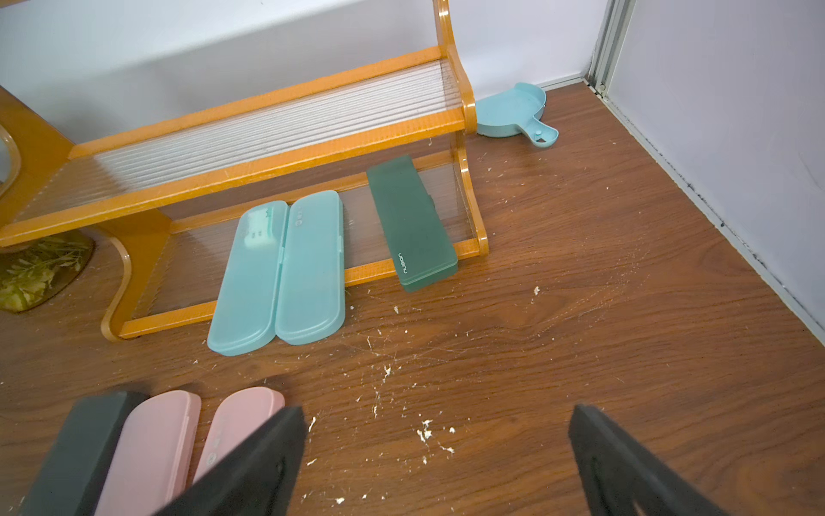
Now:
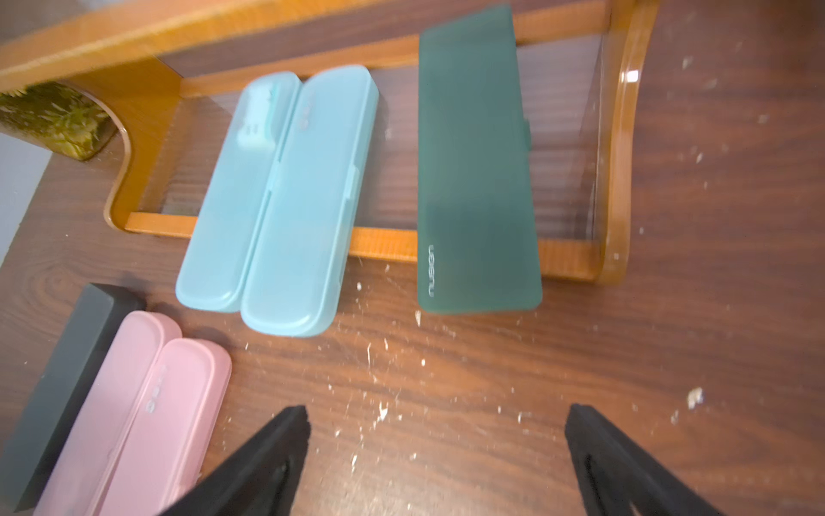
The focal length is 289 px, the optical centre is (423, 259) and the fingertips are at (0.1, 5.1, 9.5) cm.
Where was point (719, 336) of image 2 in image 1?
[536, 263]
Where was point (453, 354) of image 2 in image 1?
[422, 319]
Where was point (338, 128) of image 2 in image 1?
[324, 220]
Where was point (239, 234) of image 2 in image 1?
[262, 292]
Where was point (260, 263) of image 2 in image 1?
[285, 302]
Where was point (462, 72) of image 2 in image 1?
[393, 183]
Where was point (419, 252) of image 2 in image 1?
[393, 259]
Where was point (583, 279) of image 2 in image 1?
[474, 254]
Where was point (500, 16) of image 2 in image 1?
[406, 159]
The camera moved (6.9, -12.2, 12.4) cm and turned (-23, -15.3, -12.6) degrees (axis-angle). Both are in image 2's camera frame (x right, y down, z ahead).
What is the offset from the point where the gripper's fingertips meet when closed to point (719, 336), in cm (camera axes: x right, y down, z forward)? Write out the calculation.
Match in image 1: (536, 263)
Lens distortion: small
Corrected for the turn = (536, 263) rotated by (23, 15.3, 12.6) degrees = (660, 174)
Parallax in y = 174 - 336 = -162 px
Pixels from centre = 174 - 259 = -85 px
Depth = (focal length * move down - pixels from centre * move ahead) / parallax = (289 * (-12.2) - (-85) * 12.4) / (-162) = (-3525.8 - (-1054)) / (-162) = -2471.8 / (-162) = 15.3 cm
Right of the camera ≈ 15.7 cm
Down from the camera ≈ 3.8 cm
From the fingertips = (right, down, depth) - fingertips = (15.7, 3.8, 15.3) - (0.1, 5.1, 9.5) = (15.6, -1.3, 5.8) cm
Between the fingers? no
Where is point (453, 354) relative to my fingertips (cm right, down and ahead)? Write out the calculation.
Match in image 1: (422, 319)
Lens distortion: small
Corrected for the turn = (422, 319) rotated by (23, 15.3, 12.6) degrees = (501, 209)
Parallax in y = 209 - 354 = -145 px
Pixels from centre = 209 - 259 = -50 px
Depth = (focal length * move down - pixels from centre * move ahead) / parallax = (289 * (-12.2) - (-50) * 12.4) / (-145) = (-3525.8 - (-620)) / (-145) = -2905.8 / (-145) = 20.0 cm
Right of the camera ≈ 2.1 cm
Down from the camera ≈ 6.2 cm
From the fingertips = (right, down, depth) - fingertips = (2.1, 6.2, 20.0) - (0.1, 5.1, 9.5) = (2.0, 1.1, 10.5) cm
Between the fingers? no
